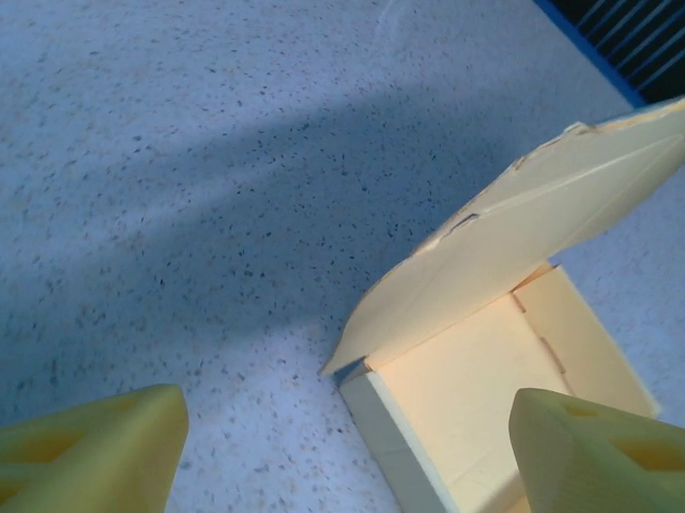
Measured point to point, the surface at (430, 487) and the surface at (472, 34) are 41.9 centimetres apart.
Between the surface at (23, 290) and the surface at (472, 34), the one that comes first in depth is the surface at (23, 290).
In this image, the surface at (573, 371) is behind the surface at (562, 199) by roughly 13.1 centimetres.
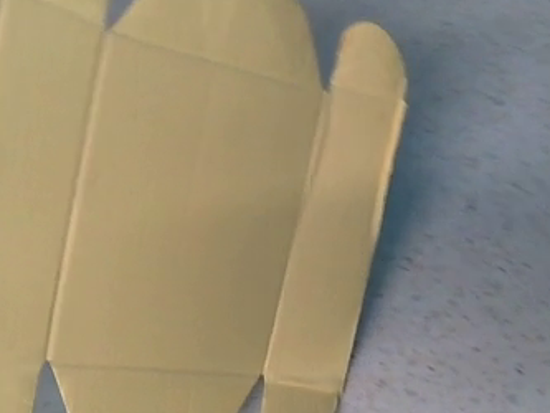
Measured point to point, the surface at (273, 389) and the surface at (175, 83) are 15.0 centimetres apart.
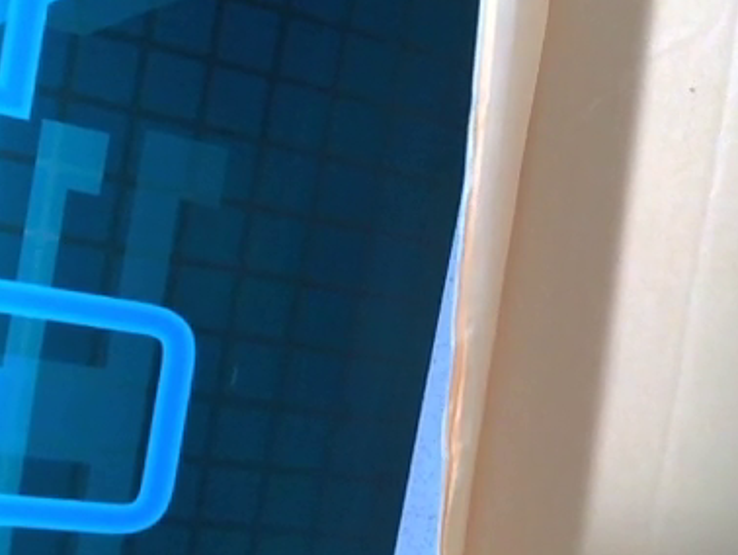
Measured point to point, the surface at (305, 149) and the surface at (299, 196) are 2.7 centimetres apart.
